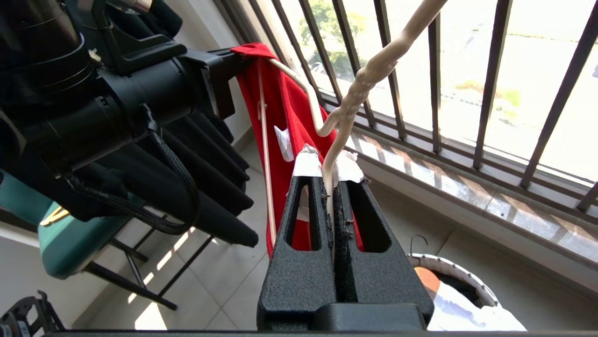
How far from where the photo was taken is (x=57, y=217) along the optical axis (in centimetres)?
116.5

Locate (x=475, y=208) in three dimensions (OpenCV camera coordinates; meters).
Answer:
(0.529, 0.120, 0.904)

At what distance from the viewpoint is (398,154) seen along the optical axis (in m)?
1.081

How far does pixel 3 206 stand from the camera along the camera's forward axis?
115.7 cm

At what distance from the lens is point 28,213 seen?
1.205 meters

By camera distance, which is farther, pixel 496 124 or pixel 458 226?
pixel 458 226

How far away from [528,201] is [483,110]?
331mm

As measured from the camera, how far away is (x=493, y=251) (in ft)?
3.430

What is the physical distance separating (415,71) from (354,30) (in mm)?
209

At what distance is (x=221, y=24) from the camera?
132.2cm

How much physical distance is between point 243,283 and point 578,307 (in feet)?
4.039

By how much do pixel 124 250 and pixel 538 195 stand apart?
1.805 m

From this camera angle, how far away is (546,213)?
0.811 meters

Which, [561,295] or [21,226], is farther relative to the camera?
[21,226]

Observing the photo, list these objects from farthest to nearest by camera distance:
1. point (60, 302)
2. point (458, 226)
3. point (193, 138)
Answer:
point (60, 302) > point (458, 226) > point (193, 138)

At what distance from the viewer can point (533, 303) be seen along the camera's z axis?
933mm

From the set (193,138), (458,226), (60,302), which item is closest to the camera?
(193,138)

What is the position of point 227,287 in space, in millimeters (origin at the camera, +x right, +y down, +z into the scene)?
(-357, 572, 1453)

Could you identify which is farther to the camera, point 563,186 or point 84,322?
point 84,322

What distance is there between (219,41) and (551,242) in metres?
1.392

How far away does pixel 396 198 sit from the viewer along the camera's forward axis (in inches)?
51.79

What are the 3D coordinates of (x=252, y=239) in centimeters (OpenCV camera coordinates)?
(-13.8, 20.1, 86.1)

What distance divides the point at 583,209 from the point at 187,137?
991 millimetres
